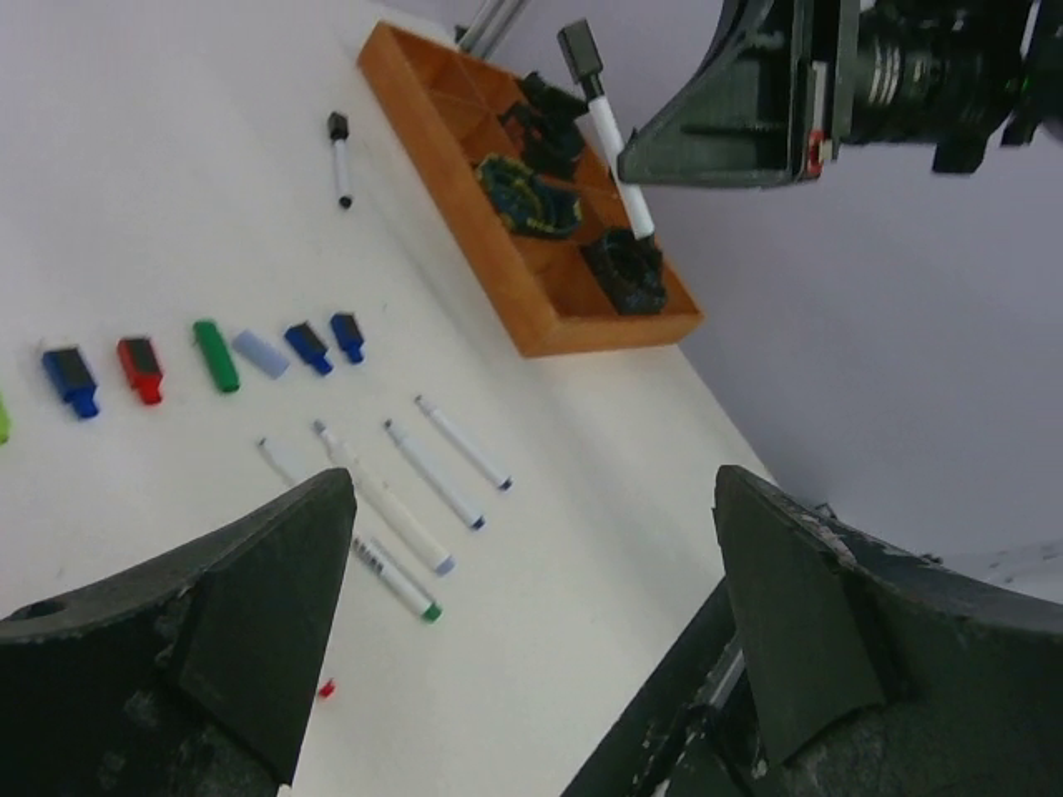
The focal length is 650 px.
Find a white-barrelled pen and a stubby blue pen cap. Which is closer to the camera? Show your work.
White-barrelled pen: at (434, 414), depth: about 42.7 cm
Stubby blue pen cap: at (68, 372), depth: about 28.3 cm
Compare the depths: 28.3 < 42.7
Closer: stubby blue pen cap
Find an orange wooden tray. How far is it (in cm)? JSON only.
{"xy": [444, 98], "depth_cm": 59.1}
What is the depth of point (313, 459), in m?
0.35
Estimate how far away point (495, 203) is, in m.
0.53
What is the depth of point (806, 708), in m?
0.10
